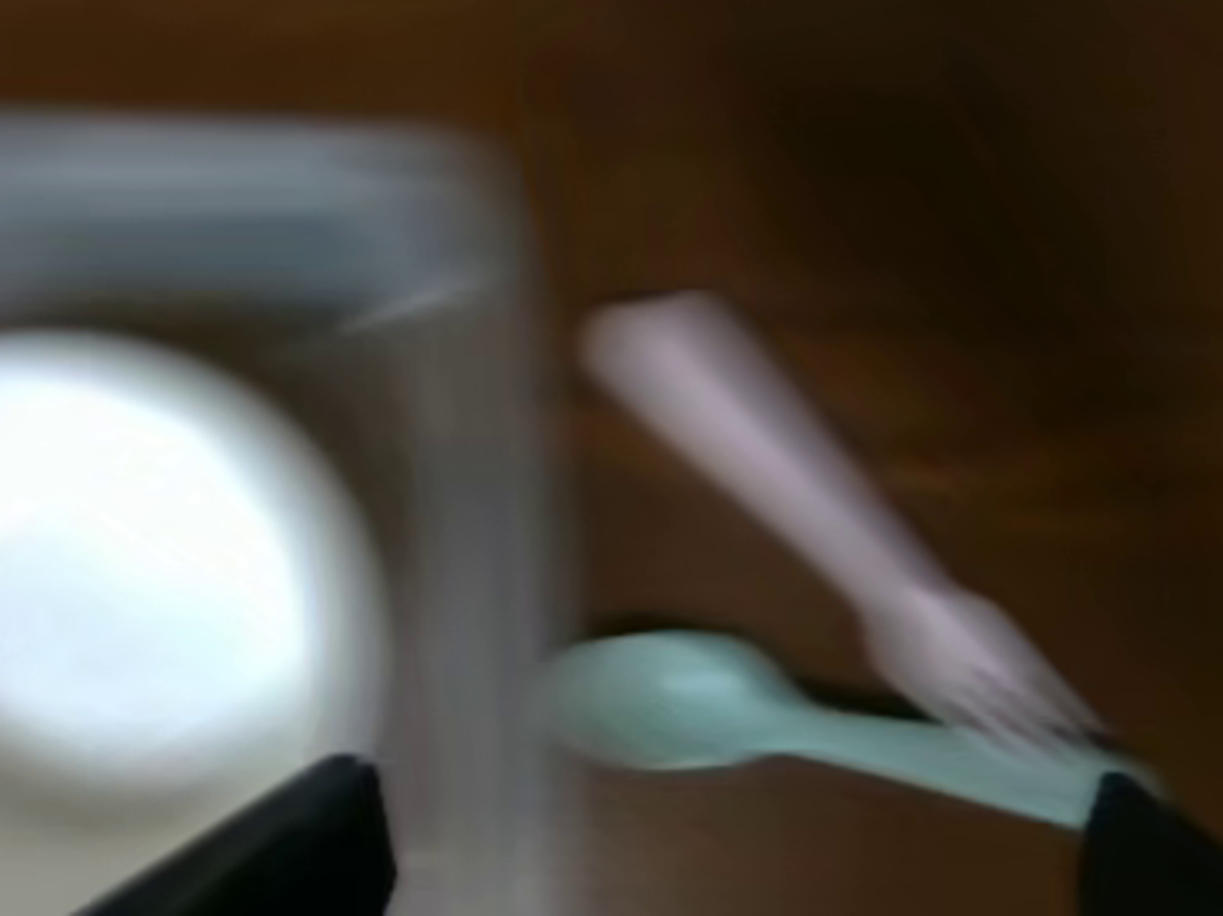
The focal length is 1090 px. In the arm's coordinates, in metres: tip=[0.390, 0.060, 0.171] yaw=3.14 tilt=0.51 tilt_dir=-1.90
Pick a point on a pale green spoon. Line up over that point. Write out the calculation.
Pale green spoon: at (674, 701)
Spot straight below the gripper: (597, 634)
Error right in the image ≈ 0.019 m
Error up in the image ≈ -0.017 m
Image right, in the arm's axes = (cos(yaw), sin(yaw)) = (cos(3.14), sin(3.14)) = (-1.000, 0.002)
Image up, in the arm's axes = (-sin(yaw), cos(yaw)) = (-0.002, -1.000)
Move = error right × image right + error up × image up = 0.019 × (-1.000, 0.002) + (-0.017) × (-0.002, -1.000) = (-0.019, 0.017) m
New position = tip + move = (0.390, 0.060) + (-0.019, 0.017) = (0.371, 0.077) m
Length of the move = √((-0.019)² + 0.017²) = 0.025 m
Lined up before moving (within 0.02 m)? 0.025 ≥ 0.02, so no
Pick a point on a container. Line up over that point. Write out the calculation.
Container: at (298, 248)
Spot straight below the gripper: (597, 634)
Error right in the image ≈ -0.074 m
Error up in the image ≈ 0.095 m
Image right, in the arm's axes = (cos(yaw), sin(yaw)) = (cos(3.14), sin(3.14)) = (-1.000, 0.002)
Image up, in the arm's axes = (-sin(yaw), cos(yaw)) = (-0.002, -1.000)
Move = error right × image right + error up × image up = -0.074 × (-1.000, 0.002) + 0.095 × (-0.002, -1.000) = (0.074, -0.095) m
New position = tip + move = (0.390, 0.060) + (0.074, -0.095) = (0.464, -0.035) m
Length of the move = √(0.074² + (-0.095)²) = 0.120 m
Lined up before moving (within 0.02 m)? 0.120 ≥ 0.02, so no
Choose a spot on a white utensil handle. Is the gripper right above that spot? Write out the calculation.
White utensil handle: at (674, 358)
Spot straight below the gripper: (597, 634)
Error right in the image ≈ 0.019 m
Error up in the image ≈ 0.070 m
Image right, in the arm's axes = (cos(yaw), sin(yaw)) = (cos(3.14), sin(3.14)) = (-1.000, 0.002)
Image up, in the arm's axes = (-sin(yaw), cos(yaw)) = (-0.002, -1.000)
Move = error right × image right + error up × image up = 0.019 × (-1.000, 0.002) + 0.070 × (-0.002, -1.000) = (-0.019, -0.070) m
New position = tip + move = (0.390, 0.060) + (-0.019, -0.070) = (0.371, -0.010) m
Length of the move = √((-0.019)² + (-0.070)²) = 0.073 m
Lined up (within 0.02 m)? 0.073 ≥ 0.02, so no
